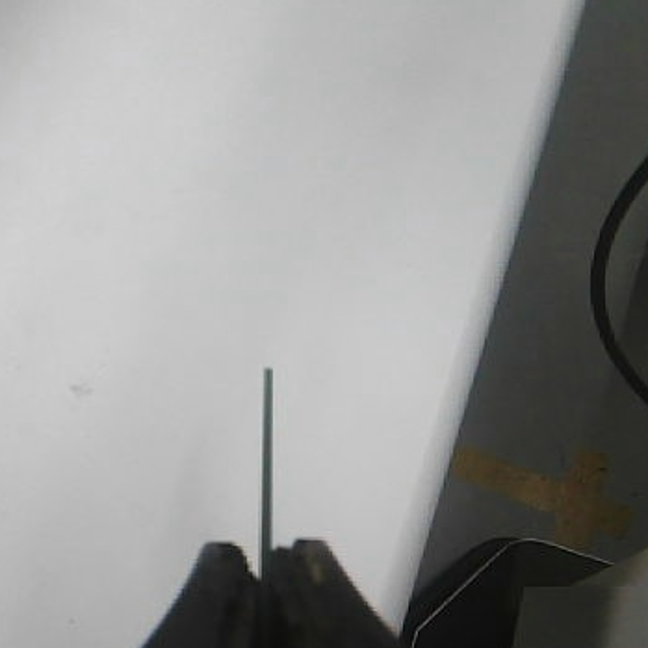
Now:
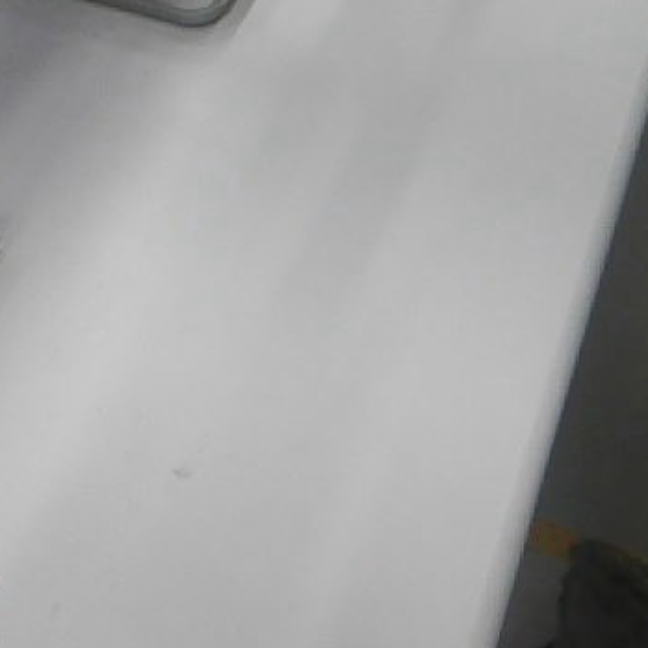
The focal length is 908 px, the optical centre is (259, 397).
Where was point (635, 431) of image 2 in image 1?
[544, 354]
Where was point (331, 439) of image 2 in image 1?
[247, 353]
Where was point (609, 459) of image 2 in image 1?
[519, 382]
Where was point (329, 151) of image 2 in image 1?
[246, 34]
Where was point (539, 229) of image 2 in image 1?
[472, 128]
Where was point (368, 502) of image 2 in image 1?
[287, 421]
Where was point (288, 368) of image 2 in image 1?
[200, 275]
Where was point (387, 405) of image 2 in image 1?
[308, 317]
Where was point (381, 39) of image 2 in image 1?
out of view
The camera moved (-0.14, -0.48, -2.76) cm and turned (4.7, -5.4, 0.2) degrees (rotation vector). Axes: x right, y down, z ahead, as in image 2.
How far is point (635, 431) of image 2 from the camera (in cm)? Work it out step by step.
Match in image 1: (544, 354)
Lens distortion: small
Corrected for the turn = (544, 354) rotated by (-4.7, 5.4, -0.2) degrees = (641, 427)
Shift in x = 641 − 635 = 6 px, too small to triangulate
Estimated depth ≈ 113.5 cm
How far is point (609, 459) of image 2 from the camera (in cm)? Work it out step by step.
Match in image 1: (519, 382)
Lens distortion: small
Corrected for the turn = (519, 382) rotated by (-4.7, 5.4, -0.2) degrees = (615, 456)
Shift in x = 615 − 609 = 6 px, too small to triangulate
Estimated depth ≈ 111.7 cm
